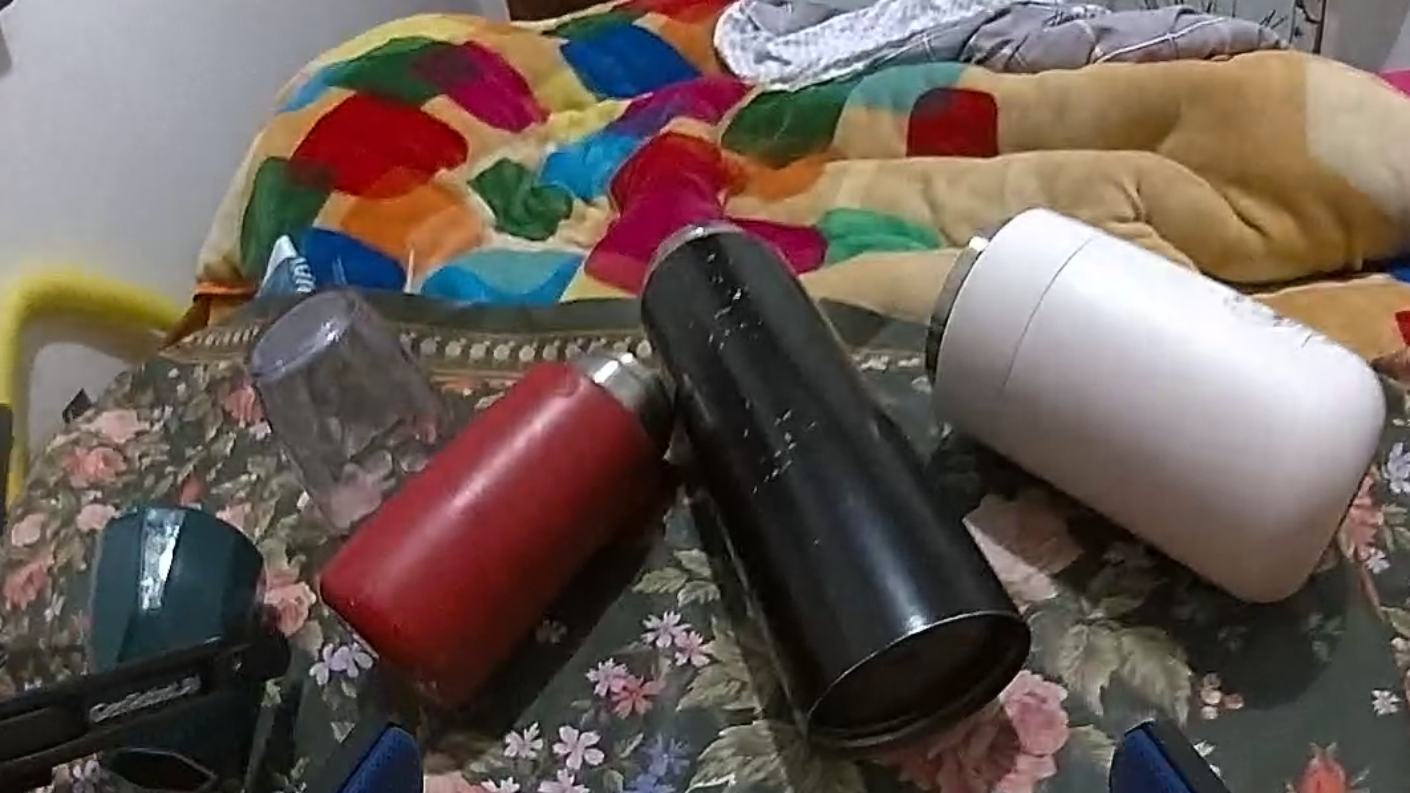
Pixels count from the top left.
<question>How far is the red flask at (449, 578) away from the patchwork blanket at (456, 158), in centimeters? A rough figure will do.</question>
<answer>Roughly 59 cm</answer>
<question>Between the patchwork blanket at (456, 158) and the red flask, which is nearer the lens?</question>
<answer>The red flask</answer>
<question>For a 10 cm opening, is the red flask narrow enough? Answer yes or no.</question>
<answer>Yes</answer>
